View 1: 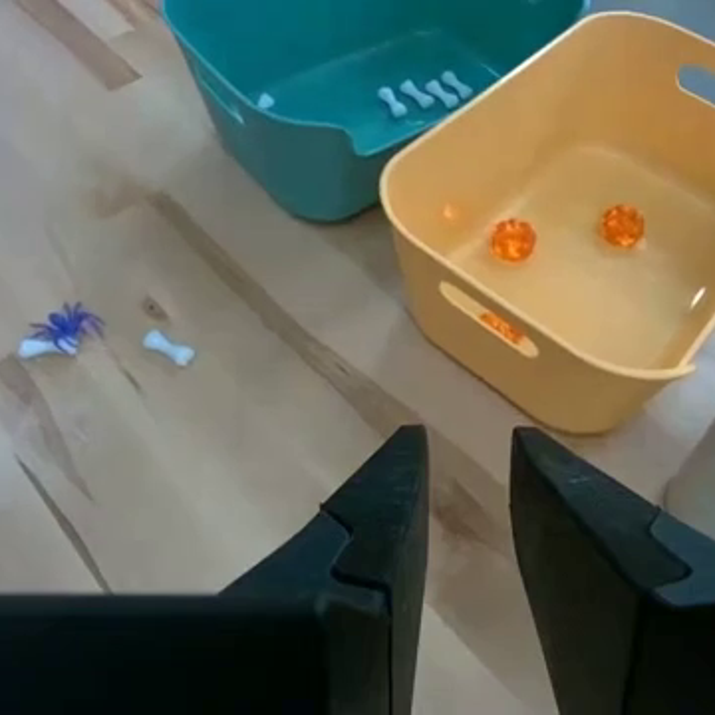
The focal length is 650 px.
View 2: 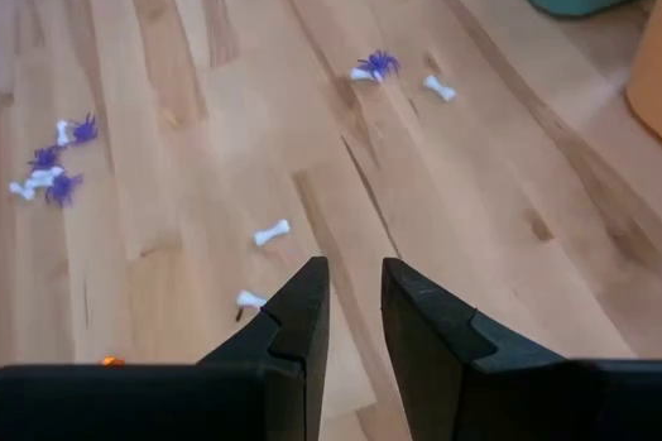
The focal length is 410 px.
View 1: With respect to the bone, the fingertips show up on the right side of the frame.
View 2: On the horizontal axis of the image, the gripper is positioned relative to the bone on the left.
